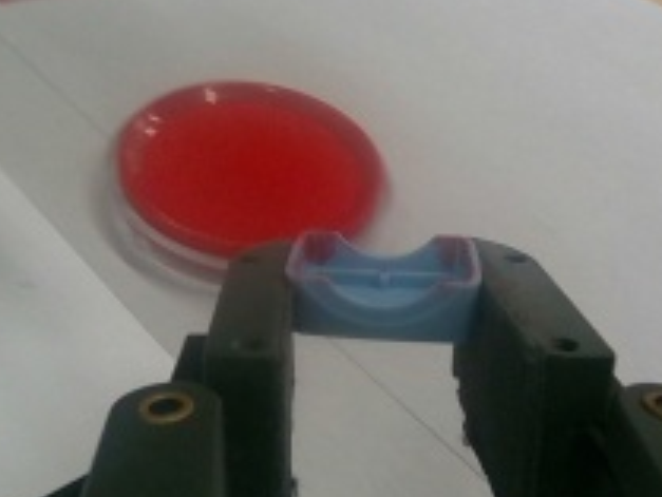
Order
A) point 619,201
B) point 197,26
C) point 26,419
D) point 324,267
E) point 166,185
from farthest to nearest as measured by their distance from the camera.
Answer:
point 197,26 > point 619,201 > point 166,185 > point 26,419 > point 324,267

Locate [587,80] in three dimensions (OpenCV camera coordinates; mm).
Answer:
(108, -71, 293)

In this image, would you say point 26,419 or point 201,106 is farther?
point 201,106

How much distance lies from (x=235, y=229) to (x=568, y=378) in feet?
0.387

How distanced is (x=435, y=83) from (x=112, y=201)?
137mm

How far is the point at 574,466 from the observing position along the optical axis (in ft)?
0.227

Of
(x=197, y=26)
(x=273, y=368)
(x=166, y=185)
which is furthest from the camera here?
(x=197, y=26)

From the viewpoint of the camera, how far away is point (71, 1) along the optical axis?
0.265 metres

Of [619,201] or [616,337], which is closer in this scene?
[616,337]

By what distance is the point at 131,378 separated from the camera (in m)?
0.155

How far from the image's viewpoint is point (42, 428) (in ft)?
0.468

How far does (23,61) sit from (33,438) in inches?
5.68

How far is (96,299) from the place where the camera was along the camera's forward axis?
0.554ft

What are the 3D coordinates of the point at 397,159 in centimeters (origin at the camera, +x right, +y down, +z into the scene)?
(2.2, -2.9, 23.0)

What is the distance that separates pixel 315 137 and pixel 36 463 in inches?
4.70

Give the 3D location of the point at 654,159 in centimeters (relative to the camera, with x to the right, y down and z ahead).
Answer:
(12.0, -3.3, 25.9)

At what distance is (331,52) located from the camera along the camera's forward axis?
0.272 metres

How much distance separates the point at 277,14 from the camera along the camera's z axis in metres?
0.287

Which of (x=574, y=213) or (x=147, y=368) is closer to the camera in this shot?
(x=147, y=368)

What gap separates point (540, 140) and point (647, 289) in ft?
0.234

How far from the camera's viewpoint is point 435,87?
0.268 metres

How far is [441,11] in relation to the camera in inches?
12.37

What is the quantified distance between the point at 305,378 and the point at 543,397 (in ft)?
0.325
